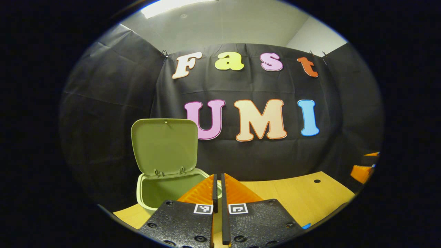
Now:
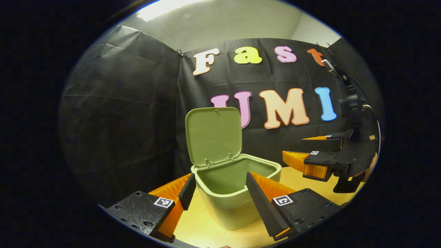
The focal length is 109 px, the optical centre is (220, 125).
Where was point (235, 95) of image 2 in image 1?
[209, 103]
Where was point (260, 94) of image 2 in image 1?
[235, 104]
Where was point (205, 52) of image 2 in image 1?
[188, 55]
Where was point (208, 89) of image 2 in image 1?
[184, 94]
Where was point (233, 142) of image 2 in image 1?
[186, 156]
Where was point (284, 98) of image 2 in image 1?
[261, 109]
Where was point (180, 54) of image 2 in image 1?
[164, 56]
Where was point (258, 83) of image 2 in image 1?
[235, 91]
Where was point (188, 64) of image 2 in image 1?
[170, 67]
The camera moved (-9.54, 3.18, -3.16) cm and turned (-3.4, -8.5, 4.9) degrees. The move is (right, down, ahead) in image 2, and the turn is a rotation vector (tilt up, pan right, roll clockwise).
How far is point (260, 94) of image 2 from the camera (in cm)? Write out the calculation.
Same point in image 1: (235, 104)
Lens distortion: too large to triangulate
Estimated depth ≈ 68.6 cm
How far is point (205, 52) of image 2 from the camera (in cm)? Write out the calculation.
Same point in image 1: (188, 55)
Lens distortion: too large to triangulate
Estimated depth ≈ 82.7 cm
